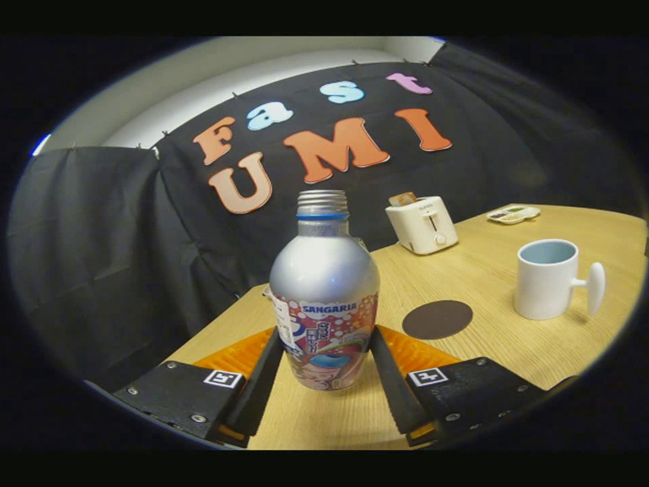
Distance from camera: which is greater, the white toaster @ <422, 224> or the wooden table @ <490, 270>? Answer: The white toaster is the more distant one.
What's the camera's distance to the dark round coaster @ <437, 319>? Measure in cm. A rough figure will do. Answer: That's 22 cm.
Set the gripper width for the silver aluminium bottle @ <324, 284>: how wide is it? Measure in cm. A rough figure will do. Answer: About 6 cm, judging by the image.
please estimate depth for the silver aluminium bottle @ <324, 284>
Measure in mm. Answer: The depth is 102 mm.
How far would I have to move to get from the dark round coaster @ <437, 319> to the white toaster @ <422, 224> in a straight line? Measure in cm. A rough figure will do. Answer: It's about 29 cm.
